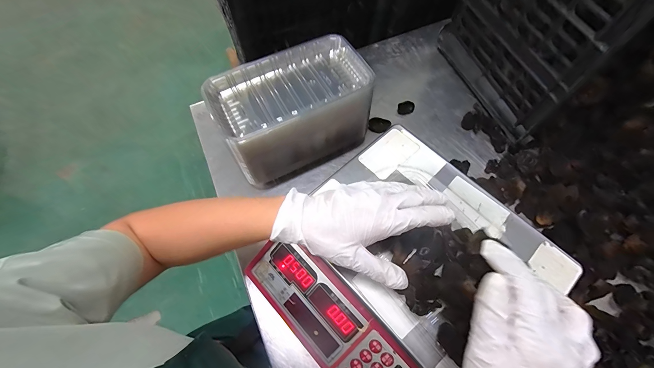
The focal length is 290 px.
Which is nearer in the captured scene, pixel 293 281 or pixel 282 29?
pixel 293 281

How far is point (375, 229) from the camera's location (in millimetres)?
292

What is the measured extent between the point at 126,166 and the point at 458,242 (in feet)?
5.87

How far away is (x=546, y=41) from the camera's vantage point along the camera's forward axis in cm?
43.6

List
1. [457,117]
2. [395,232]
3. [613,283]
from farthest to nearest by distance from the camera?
[457,117]
[613,283]
[395,232]

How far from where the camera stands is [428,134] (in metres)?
0.56

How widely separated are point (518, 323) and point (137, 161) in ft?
5.92

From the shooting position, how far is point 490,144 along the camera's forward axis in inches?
21.43

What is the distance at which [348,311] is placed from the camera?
354 millimetres

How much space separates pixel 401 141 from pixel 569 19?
0.935 feet

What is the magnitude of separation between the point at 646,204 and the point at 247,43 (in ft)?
2.52

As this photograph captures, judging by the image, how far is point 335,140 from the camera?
1.609ft

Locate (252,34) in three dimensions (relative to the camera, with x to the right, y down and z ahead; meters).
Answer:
(-0.158, -0.315, 0.610)

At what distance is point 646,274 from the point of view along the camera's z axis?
41.9 centimetres

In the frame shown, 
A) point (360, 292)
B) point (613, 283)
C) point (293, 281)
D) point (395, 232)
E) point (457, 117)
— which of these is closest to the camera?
point (395, 232)

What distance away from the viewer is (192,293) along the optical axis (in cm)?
120.8

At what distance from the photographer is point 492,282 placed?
8.89 inches

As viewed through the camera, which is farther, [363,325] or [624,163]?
[624,163]

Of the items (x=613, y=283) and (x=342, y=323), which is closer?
(x=342, y=323)

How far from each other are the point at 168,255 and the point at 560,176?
58.6cm

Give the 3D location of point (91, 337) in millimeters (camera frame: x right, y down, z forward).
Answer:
(-178, 116, 219)

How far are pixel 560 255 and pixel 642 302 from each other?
0.639 ft

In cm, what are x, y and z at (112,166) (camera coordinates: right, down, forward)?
(-117.8, -9.6, 158.9)
